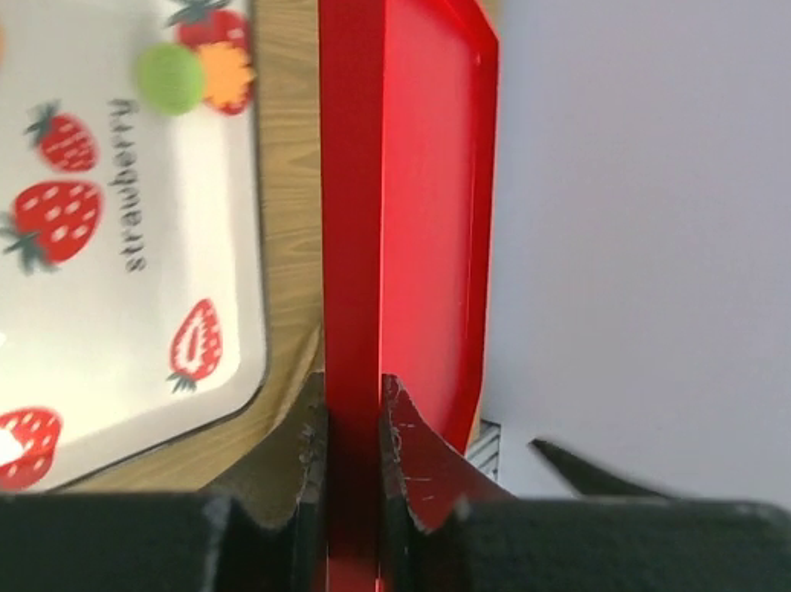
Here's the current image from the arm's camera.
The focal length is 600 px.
Estimate the true distance between the orange scalloped cookie located at 229,75 and the green cookie located at 168,67. The orange scalloped cookie located at 229,75 and the green cookie located at 168,67 sit about 45 millimetres from each other.
Tell me how wide the green cookie located at 168,67 is. The estimated width of the green cookie located at 168,67 is 43 millimetres.
Estimate depth: the tray located at 32,362. The depth of the tray located at 32,362 is 345 millimetres.
distance camera the green cookie located at 168,67 The green cookie located at 168,67 appears at a camera distance of 384 millimetres.
